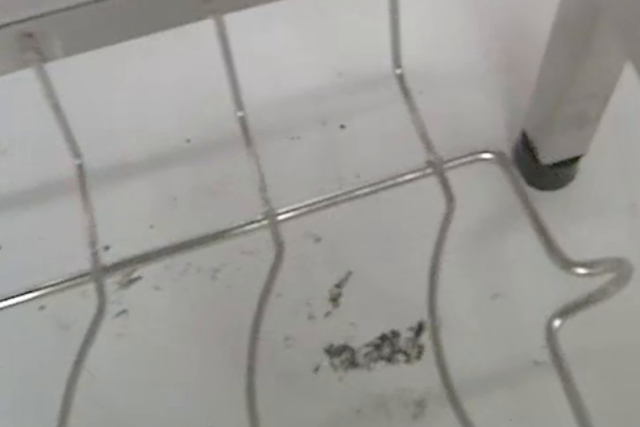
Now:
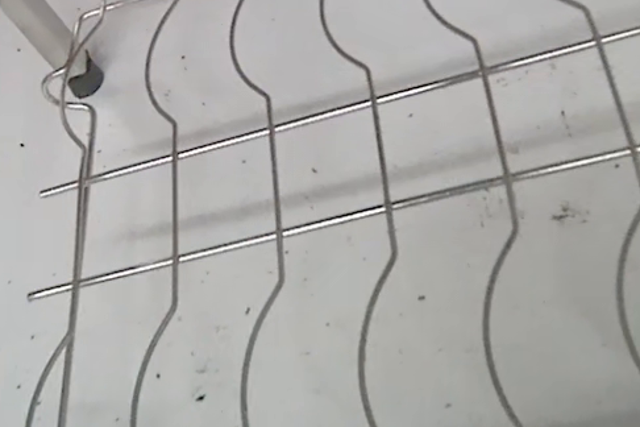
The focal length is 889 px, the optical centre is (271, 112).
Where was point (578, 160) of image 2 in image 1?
out of view
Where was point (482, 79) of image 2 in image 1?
out of view
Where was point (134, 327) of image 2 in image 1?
out of view
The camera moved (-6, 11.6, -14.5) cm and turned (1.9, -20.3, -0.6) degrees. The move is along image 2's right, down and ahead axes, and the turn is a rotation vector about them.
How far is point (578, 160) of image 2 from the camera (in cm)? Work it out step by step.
Match in image 1: out of view, so can't triangulate
Estimated depth: about 29.3 cm
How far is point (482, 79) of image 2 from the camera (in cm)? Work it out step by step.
Match in image 1: out of view, so can't triangulate
Estimated depth: about 32.4 cm
